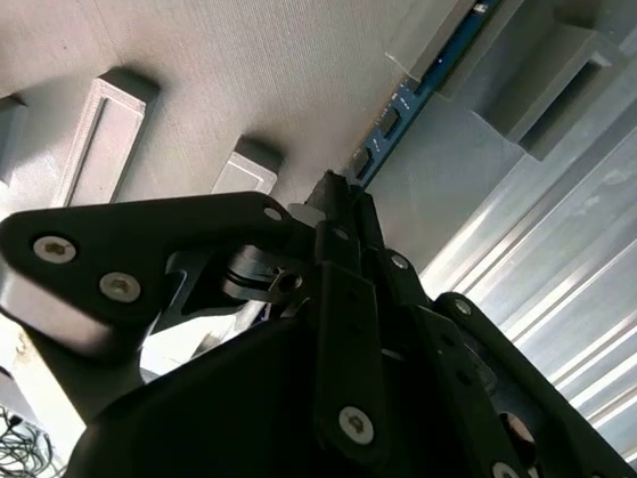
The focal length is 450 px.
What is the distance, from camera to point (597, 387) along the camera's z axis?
0.234 m

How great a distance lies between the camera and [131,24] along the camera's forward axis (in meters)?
0.138

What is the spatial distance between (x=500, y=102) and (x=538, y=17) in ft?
0.087

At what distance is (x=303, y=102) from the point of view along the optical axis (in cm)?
15.1

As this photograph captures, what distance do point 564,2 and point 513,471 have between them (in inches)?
5.30

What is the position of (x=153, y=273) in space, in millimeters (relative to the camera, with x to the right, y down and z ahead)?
(-30, 6, 81)

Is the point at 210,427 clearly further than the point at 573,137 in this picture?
No

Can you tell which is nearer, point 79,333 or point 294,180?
point 79,333

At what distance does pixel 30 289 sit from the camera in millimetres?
68

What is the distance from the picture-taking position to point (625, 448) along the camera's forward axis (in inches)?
10.23

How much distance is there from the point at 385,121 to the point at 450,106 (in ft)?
0.079

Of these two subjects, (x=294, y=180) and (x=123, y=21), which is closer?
(x=123, y=21)

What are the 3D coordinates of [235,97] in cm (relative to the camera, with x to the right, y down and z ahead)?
(-2.8, -4.7, 15.0)

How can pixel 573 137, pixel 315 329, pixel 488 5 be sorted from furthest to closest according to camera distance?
pixel 573 137, pixel 488 5, pixel 315 329

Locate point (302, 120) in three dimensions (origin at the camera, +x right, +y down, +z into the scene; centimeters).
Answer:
(-0.6, -4.1, 15.4)

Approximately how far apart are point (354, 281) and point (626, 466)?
0.066 m

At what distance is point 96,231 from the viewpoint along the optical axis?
0.083 metres

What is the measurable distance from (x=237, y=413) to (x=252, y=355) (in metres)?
0.013

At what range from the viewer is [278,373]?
0.254 ft

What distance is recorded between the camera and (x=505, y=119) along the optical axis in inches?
5.58

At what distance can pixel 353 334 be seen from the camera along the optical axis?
8.6 cm

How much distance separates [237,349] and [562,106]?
117mm

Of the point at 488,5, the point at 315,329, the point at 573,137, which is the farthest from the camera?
the point at 573,137
